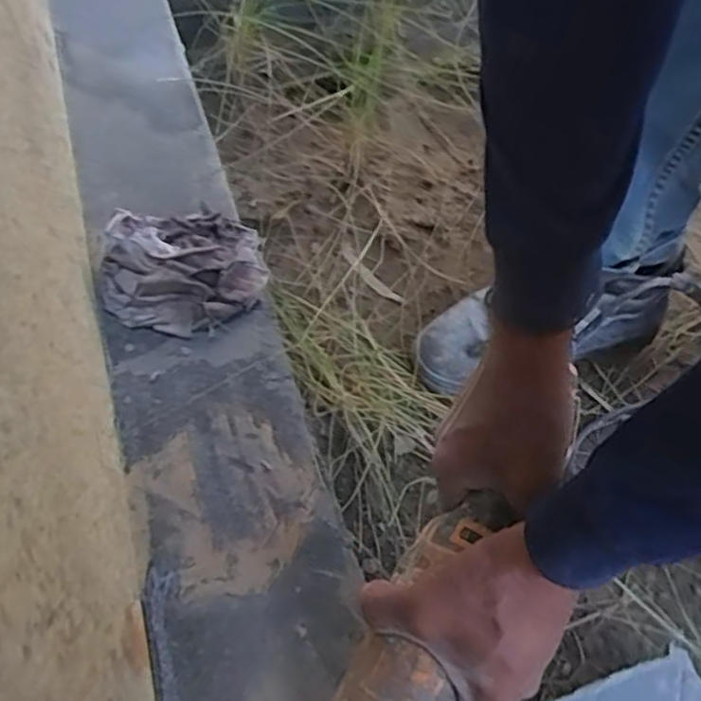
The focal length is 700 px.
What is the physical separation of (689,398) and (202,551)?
360mm

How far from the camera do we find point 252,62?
0.946 m

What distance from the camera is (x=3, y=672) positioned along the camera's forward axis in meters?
0.258

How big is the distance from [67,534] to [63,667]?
0.075m

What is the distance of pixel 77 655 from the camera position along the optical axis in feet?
1.122

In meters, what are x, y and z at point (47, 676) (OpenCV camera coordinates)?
(-0.128, 0.138, 0.297)

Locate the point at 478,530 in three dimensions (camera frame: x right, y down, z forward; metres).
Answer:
(0.072, 0.101, 0.396)

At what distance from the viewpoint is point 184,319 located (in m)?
0.635

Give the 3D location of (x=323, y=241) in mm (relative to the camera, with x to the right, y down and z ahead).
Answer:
(-32, -128, 825)

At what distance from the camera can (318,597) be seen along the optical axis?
49.6cm

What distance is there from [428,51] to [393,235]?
13.40 inches

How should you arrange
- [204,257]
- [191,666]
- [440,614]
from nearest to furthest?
[440,614], [191,666], [204,257]

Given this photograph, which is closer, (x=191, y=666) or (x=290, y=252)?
(x=191, y=666)

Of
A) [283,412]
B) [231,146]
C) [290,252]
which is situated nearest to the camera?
[283,412]

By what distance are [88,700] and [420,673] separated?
0.542 ft

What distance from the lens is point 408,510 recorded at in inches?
24.81

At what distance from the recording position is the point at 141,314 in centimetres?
63.9

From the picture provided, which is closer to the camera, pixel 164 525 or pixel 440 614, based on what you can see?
pixel 440 614

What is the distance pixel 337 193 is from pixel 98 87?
0.298m

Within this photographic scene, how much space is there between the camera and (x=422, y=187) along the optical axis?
2.891 ft

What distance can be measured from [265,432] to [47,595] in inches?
10.41

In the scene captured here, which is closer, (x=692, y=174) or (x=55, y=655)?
(x=55, y=655)

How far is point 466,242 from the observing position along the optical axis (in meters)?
0.823
